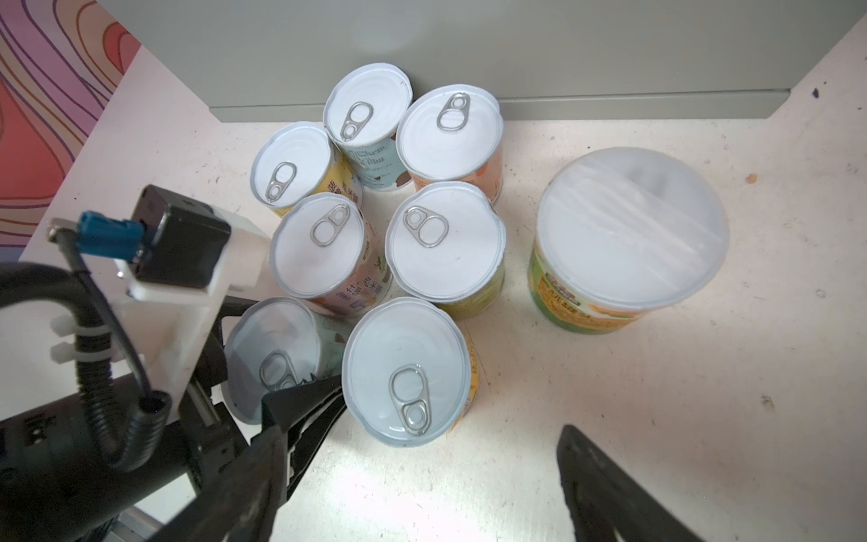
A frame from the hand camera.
Query: How far left or right of the fingertips is the wider capped can? Report lengths in cm.
Result: 9.7 centimetres right
Query: Going 4.6 centimetres along the direction the fingers point: short of the wider capped can still?
Result: Yes
Query: In the gripper's own coordinates, how far up or down is the wider capped can from its approach axis? Report lengths in cm.
Result: 3.9 centimetres up
